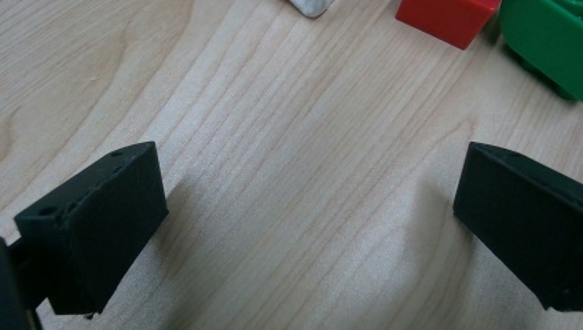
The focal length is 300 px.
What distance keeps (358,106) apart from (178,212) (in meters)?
0.07

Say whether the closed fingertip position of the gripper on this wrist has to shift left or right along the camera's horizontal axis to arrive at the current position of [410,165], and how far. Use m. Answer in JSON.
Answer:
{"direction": "right", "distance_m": 0.036}

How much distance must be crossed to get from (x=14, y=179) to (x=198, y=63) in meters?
0.07

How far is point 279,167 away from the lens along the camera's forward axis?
0.10 m

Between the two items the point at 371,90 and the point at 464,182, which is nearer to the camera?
the point at 464,182

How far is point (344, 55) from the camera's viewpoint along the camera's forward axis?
0.12m

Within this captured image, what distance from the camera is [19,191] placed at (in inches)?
3.77

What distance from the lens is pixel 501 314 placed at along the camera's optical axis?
8.5cm

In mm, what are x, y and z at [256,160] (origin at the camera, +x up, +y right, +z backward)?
(2, -12, -101)

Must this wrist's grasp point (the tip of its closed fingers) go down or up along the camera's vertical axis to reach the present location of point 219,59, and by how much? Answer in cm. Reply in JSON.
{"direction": "up", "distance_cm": 3.6}

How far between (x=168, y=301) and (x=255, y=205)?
0.04 m

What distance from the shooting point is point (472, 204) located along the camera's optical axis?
0.259 feet

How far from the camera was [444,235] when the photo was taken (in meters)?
0.09

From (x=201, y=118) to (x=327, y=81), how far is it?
0.05 metres

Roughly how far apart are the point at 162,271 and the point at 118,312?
0.051 feet

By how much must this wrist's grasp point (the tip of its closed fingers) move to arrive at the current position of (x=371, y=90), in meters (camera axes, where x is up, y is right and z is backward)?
(0.024, 0.025, -0.005)

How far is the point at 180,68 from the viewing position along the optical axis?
4.49 inches

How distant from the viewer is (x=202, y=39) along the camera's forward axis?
0.12m

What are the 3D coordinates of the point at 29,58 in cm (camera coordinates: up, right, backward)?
(4.1, -10.1, -11.5)

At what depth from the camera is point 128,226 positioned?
0.218 feet

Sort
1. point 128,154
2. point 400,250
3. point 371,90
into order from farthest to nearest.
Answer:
point 371,90 > point 400,250 > point 128,154

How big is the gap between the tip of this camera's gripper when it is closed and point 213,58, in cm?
5.2

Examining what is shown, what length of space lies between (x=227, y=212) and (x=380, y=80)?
0.245 ft

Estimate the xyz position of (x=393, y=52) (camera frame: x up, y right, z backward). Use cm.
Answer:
(4.5, 4.1, -11.9)

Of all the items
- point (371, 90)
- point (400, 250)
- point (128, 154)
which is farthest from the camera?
point (371, 90)

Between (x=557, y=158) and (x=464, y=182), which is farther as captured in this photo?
(x=557, y=158)
